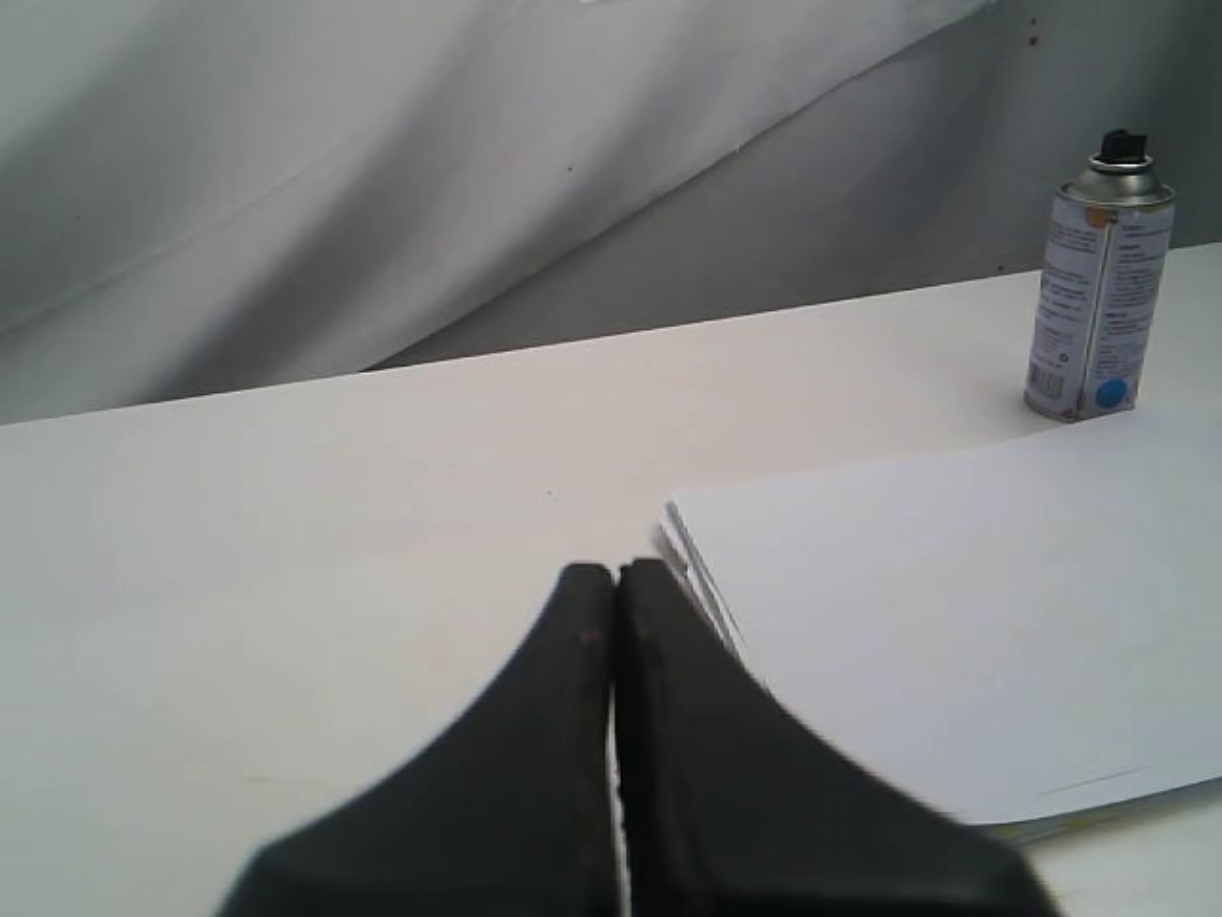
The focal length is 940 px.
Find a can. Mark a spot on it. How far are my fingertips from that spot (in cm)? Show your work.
Where the fingertips would meet: at (620, 666), depth ≈ 12.0 cm
Can: at (1110, 234), depth ≈ 49.7 cm
Forward = object depth - fingertip depth = 49.7 - 12.0 = 37.7 cm
Right of the fingertips ≈ 26.1 cm
Down from the fingertips ≈ -12.7 cm
Total distance = √(forward² + right² + down²) = √(37.7² + 26.1² + (-12.7)²) = 47.6 cm
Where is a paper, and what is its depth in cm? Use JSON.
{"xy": [990, 621], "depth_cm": 40.7}
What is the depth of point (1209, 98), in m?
1.092
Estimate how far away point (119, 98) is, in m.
0.789
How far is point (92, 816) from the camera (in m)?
0.354
